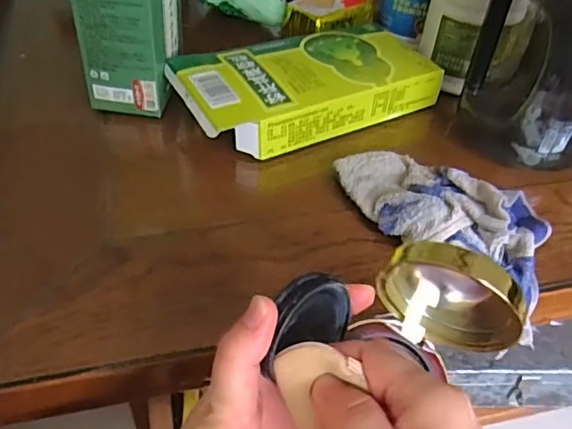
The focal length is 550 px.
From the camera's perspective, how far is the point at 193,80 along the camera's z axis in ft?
1.540

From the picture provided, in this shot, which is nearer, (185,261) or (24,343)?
(24,343)

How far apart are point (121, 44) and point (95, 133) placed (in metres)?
0.088

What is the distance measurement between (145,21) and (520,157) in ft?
1.115

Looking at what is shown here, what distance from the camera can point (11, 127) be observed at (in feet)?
1.582

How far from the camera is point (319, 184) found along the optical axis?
1.538 ft

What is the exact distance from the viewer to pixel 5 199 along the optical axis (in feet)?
1.375

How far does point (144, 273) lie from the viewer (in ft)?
1.248

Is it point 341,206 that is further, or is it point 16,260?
point 341,206

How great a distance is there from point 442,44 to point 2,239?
0.419 metres

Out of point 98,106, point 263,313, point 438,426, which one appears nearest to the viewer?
point 438,426

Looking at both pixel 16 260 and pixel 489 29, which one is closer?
pixel 16 260

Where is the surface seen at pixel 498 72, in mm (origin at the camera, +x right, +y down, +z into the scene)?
(194, -130, 504)

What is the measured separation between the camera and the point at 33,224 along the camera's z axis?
40.2 cm

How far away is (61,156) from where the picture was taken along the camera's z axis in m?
0.465

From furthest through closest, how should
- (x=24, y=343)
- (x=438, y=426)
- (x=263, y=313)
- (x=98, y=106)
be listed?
1. (x=98, y=106)
2. (x=24, y=343)
3. (x=263, y=313)
4. (x=438, y=426)

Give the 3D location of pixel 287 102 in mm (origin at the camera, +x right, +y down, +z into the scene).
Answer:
(1, -94, 460)

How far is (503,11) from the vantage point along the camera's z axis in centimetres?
44.0

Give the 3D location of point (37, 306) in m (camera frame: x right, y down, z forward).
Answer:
(-0.161, 0.060, 0.357)

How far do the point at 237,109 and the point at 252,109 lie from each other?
0.042ft

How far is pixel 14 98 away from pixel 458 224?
0.409 meters

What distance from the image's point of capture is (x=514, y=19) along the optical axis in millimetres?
519

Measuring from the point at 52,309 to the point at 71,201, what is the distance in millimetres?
100
